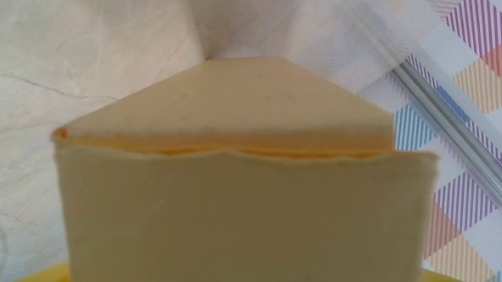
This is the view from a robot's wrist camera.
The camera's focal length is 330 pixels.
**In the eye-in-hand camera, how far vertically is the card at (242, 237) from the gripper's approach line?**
Around 3.8 cm up, I think.

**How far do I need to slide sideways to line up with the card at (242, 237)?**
0.1 cm right to line up with the card at (242, 237).

